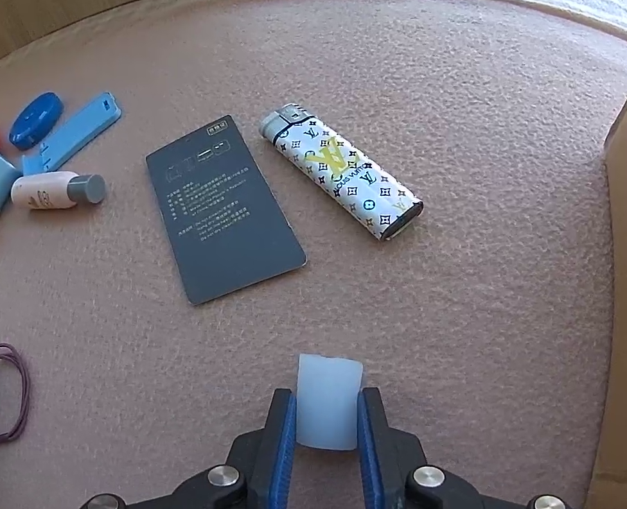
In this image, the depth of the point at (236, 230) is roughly 16.3 cm.
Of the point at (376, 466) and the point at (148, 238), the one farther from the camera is the point at (148, 238).
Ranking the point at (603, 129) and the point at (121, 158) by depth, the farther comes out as the point at (121, 158).
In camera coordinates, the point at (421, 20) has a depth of 21.2 cm.
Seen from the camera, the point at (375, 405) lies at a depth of 10.6 cm.
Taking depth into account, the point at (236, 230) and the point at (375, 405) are 9.2 cm apart.
